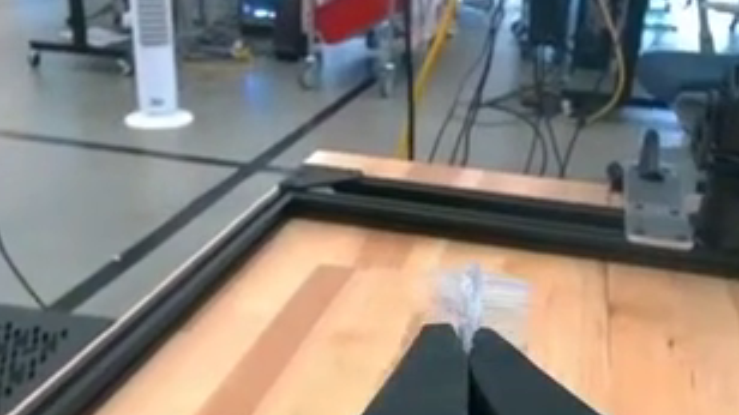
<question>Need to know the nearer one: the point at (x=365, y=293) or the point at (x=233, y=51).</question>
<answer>the point at (x=365, y=293)</answer>
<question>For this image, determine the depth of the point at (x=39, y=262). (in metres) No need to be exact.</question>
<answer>2.2 m</answer>
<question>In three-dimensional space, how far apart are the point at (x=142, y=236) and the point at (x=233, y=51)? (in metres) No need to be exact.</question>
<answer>2.2 m</answer>
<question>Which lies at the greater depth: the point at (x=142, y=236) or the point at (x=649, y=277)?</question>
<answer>the point at (x=142, y=236)</answer>
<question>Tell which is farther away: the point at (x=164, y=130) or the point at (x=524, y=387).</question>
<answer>the point at (x=164, y=130)</answer>
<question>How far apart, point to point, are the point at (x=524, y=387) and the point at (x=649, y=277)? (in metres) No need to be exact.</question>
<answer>0.5 m</answer>
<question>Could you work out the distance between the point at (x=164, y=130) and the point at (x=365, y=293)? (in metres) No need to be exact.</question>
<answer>2.9 m</answer>
